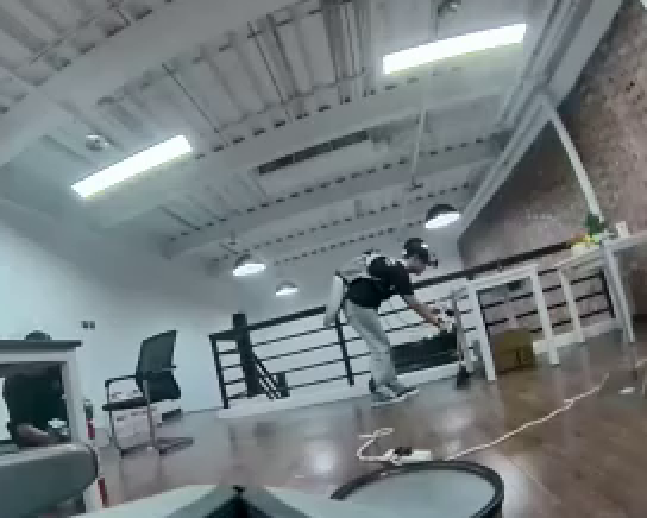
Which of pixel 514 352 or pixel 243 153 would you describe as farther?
pixel 243 153

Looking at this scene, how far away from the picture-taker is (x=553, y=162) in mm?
4191

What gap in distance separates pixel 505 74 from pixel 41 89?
4472 mm

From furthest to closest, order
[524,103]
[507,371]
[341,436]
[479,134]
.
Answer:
[479,134] > [524,103] > [507,371] > [341,436]

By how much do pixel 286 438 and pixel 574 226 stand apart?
13.367 ft

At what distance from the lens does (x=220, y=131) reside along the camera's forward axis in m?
3.697

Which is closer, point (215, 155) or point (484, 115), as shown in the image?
point (215, 155)

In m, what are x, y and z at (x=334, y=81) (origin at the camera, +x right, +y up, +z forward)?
(0.152, 1.782, 3.525)

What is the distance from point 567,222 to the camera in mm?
4197

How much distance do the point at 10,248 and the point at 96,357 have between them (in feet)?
5.158

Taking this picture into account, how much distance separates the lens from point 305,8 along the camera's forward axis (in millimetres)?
2572

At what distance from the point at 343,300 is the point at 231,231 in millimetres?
3300

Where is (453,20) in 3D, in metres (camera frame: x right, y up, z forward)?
(1.239, 2.165, 3.030)

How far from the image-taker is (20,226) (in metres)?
2.834

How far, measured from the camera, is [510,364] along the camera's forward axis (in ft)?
9.430

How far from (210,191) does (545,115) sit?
4.307 metres

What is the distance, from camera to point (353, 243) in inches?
256.45

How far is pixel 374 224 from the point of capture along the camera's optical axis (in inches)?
258.29

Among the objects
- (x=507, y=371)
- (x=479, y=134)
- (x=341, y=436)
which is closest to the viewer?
(x=341, y=436)

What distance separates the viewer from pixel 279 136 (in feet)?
12.781

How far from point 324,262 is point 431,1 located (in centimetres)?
439.8

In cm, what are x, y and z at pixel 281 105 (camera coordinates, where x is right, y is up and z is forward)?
(-38.5, 158.9, 359.6)

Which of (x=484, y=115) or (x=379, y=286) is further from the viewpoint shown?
(x=484, y=115)
